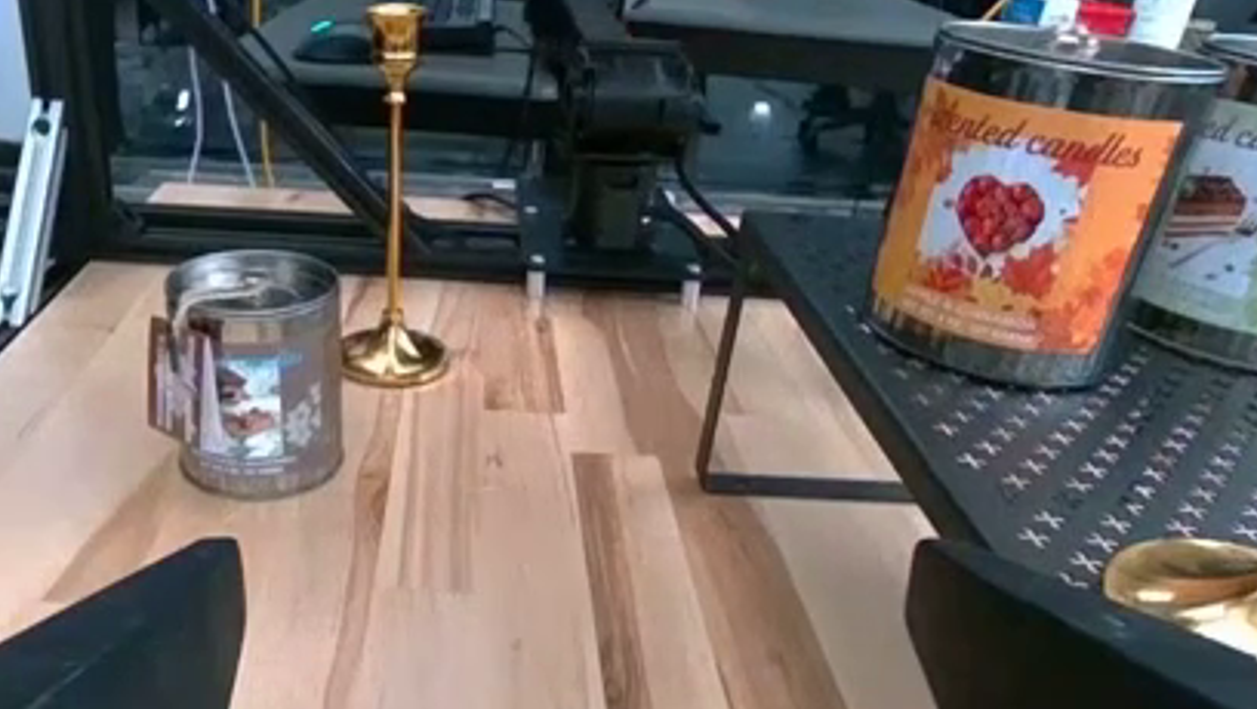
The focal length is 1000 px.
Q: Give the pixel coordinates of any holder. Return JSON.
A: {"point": [395, 192]}
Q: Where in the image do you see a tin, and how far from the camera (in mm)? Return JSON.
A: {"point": [254, 374], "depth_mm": 420}
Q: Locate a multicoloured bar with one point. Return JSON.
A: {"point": null}
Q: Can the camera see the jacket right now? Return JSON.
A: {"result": false}
